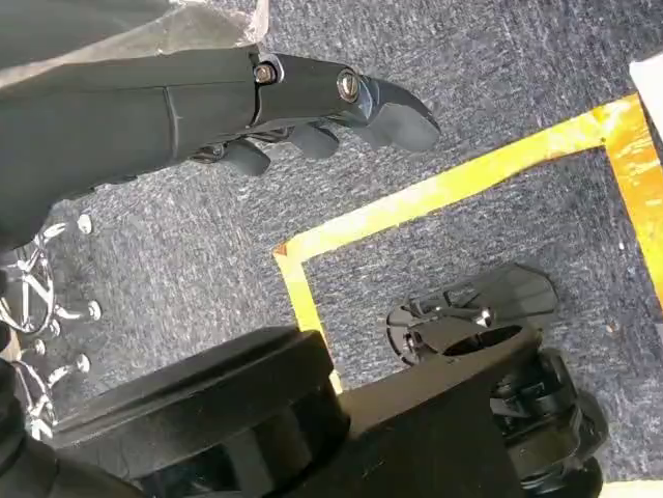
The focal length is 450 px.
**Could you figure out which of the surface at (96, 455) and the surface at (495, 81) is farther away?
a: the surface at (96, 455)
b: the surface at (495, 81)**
b: the surface at (495, 81)

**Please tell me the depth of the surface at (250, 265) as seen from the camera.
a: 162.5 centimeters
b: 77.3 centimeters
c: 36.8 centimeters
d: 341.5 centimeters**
b: 77.3 centimeters

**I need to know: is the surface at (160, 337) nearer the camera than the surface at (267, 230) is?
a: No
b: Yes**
a: No

